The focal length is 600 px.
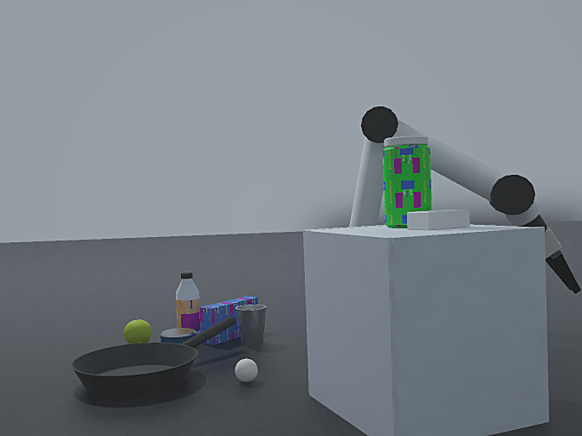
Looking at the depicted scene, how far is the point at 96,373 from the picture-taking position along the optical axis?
1.18 meters

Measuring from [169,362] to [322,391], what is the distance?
0.39m

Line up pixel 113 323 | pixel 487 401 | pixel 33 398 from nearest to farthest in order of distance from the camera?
pixel 487 401, pixel 33 398, pixel 113 323

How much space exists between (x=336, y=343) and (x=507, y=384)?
252mm

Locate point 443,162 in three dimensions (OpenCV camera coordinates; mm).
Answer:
(380, -139, 1498)

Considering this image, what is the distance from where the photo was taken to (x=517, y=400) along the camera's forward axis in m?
0.87

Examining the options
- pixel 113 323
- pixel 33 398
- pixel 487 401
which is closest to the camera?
pixel 487 401

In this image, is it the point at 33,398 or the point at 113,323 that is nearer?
the point at 33,398

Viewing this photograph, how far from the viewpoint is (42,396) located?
1.07 meters

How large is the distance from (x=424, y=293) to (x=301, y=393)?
0.36 meters

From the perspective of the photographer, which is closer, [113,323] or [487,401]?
[487,401]

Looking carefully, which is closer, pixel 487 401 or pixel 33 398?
pixel 487 401

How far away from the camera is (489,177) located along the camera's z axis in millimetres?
1449

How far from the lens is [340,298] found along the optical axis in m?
0.91

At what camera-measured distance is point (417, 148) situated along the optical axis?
97.6 centimetres

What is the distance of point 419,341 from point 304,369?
0.44m

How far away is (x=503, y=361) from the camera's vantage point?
85.6 centimetres

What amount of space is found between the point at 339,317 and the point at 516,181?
2.312 ft

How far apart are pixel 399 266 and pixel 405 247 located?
2.6 cm

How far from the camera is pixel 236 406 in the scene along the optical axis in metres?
0.99

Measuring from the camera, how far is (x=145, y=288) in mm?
2380

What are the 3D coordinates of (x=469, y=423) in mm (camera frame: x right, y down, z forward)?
(248, 285, 834)

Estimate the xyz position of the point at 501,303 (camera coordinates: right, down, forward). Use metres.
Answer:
(0.296, 0.121, 0.852)
